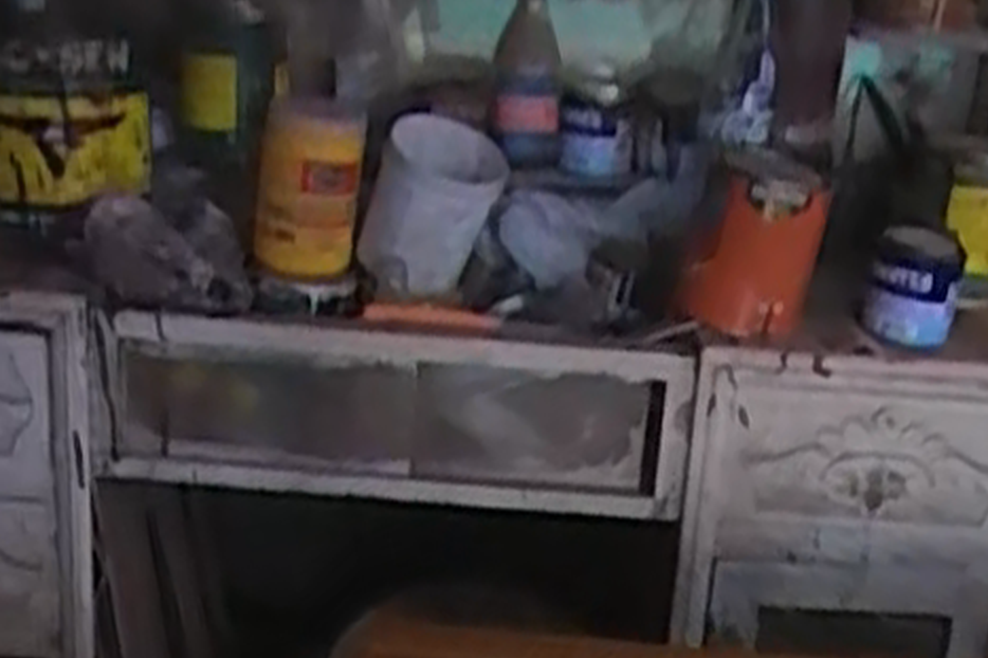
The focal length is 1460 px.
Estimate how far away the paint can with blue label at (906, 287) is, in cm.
118.9
